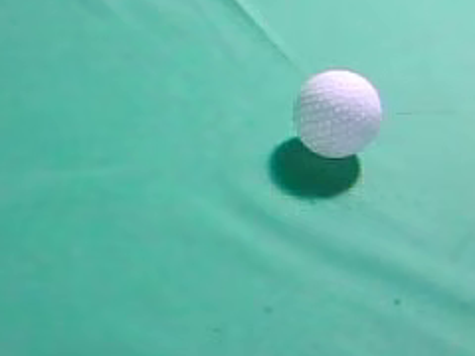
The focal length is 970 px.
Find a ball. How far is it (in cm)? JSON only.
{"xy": [339, 115], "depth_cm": 42.8}
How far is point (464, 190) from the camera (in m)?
0.446
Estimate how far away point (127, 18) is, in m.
0.543
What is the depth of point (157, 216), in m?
0.413
